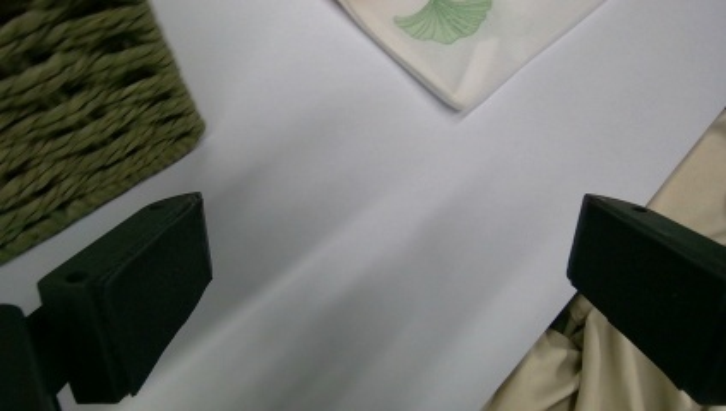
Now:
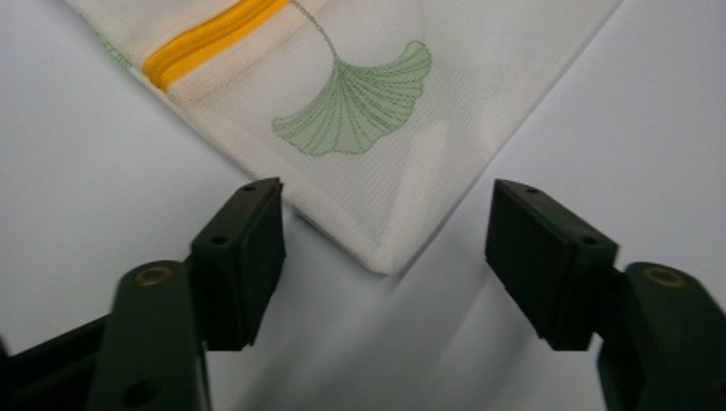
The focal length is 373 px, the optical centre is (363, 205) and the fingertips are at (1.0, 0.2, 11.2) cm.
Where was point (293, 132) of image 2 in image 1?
[406, 25]
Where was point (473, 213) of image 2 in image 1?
[511, 93]
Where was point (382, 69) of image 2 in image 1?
[461, 3]
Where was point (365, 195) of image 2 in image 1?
[448, 67]
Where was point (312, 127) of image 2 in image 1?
[418, 25]
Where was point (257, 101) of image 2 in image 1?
[385, 4]
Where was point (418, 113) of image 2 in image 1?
[482, 29]
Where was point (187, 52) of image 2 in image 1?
out of view
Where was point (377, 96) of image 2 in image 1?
[457, 17]
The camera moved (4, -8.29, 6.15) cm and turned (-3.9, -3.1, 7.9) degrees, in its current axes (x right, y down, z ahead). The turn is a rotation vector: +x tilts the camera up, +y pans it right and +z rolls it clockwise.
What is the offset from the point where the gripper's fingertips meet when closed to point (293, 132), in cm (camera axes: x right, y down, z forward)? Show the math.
Same point in image 1: (406, 25)
Lens distortion: small
With the camera's turn undone = (406, 25) rotated by (3.9, 3.1, -7.9) degrees = (400, -14)
Parallax in y = -14 - 132 = -146 px
Pixels from centre = -14 - 205 = -219 px
Depth = (focal length * move down - pixels from centre * move ahead) / parallax = (373 * (-8.29) - (-219) * 6.15) / (-146) = (-3092.17 - (-1346.85)) / (-146) = -1745.32 / (-146) = 12.0 cm
Right of the camera = (x - centre x) * depth / focal length = (293 - 363) * 12.0 / 373 = -2.3 cm
Down from the camera = (y - centre y) * depth / focal length = (132 - 205) * 12.0 / 373 = -2.3 cm
From the fingertips = (right, down, depth) - fingertips = (-2.3, -2.3, 12.0) - (1.0, 0.2, 11.2) = (-3.3, -2.5, 0.8) cm
Would the fingertips close on that exact spot? no
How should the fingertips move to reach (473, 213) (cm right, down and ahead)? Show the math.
Same point in image 1: (511, 93)
Lens distortion: small
With the camera's turn undone = (511, 93) rotated by (3.9, 3.1, -7.9) degrees = (519, 40)
Parallax in y = 40 - 213 = -173 px
Pixels from centre = 40 - 205 = -165 px
Depth = (focal length * move down - pixels from centre * move ahead) / parallax = (373 * (-8.29) - (-165) * 6.15) / (-173) = (-3092.17 - (-1014.75)) / (-173) = -2077.42 / (-173) = 12.0 cm
Right of the camera = (x - centre x) * depth / focal length = (473 - 363) * 12.0 / 373 = 3.5 cm
Down from the camera = (y - centre y) * depth / focal length = (213 - 205) * 12.0 / 373 = 0.3 cm
From the fingertips = (right, down, depth) - fingertips = (3.5, 0.3, 12.0) - (1.0, 0.2, 11.2) = (2.5, 0.1, 0.8) cm
Would the fingertips close on that exact spot? maybe
